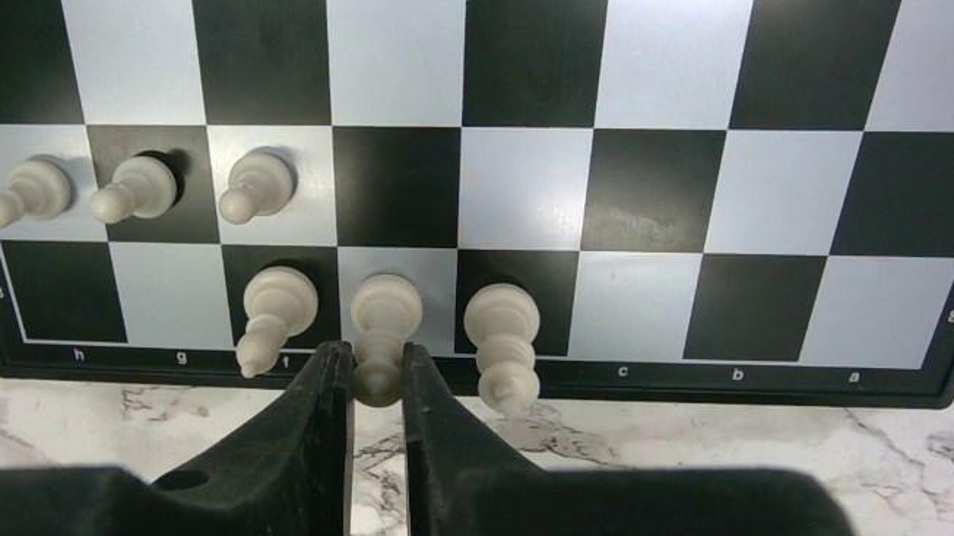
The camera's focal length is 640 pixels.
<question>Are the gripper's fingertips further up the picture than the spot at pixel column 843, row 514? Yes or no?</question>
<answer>yes</answer>
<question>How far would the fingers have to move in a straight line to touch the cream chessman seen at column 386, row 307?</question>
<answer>approximately 2.0 cm</answer>
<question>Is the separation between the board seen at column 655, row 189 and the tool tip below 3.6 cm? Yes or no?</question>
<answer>no</answer>
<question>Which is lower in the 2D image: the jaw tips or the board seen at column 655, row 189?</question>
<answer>the jaw tips</answer>
